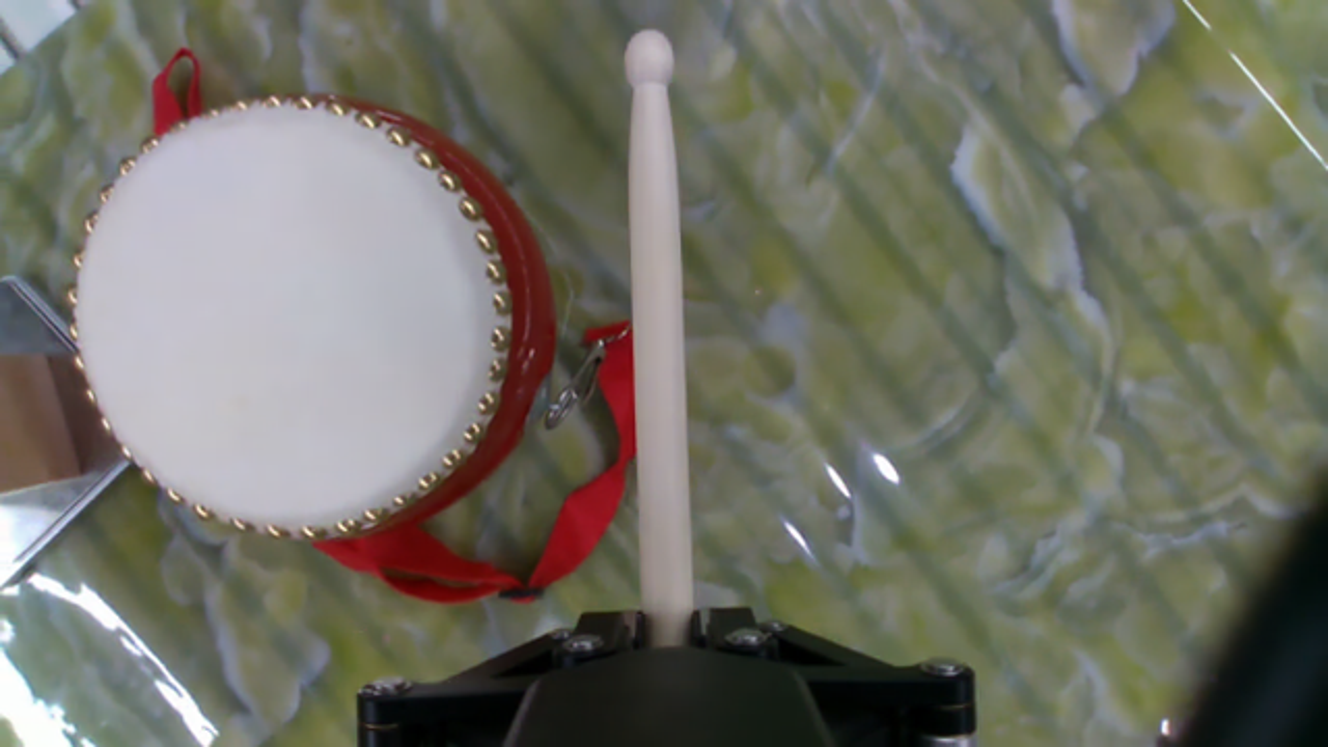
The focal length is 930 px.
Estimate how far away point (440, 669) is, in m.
0.474
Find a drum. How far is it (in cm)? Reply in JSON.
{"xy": [312, 297], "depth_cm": 34.7}
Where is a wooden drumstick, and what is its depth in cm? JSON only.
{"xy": [671, 571], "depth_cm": 17.1}
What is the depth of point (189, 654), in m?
0.475
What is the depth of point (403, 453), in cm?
35.3
